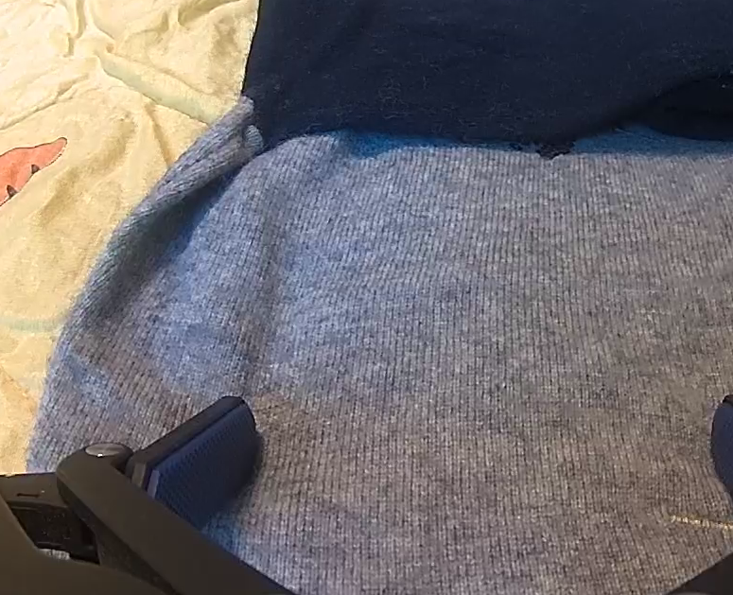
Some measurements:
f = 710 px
depth of the point at (1,42) relative to the small gray sweater at pixel (544,288), how much more
Answer in inches. Format: JSON
Answer: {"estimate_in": 6.1}
What is the true 3D distance from the yellow quilt at pixel (5,4) to the small gray sweater at pixel (544,288)? Answer in inches. Format: JSON
Answer: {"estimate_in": 14.7}
quick q: the point at (93,79) farther from cam than the yellow quilt at pixel (5,4)? Format: JSON
Answer: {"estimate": false}
Give me the range from the camera to the point at (706,548). Answer in inches. Format: JSON
Answer: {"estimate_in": 4.7}
checking depth order, the point at (174,37) or the point at (652,112) nearer the camera? Format: JSON
Answer: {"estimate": "point at (652,112)"}
Say which is more distant from the camera: the point at (148,518) or the point at (577,180). Format: JSON
Answer: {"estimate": "point at (577,180)"}
Calculate the distance from the point at (174,37) to the point at (577,180). Answer in inches. Format: JSON
Answer: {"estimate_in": 8.0}
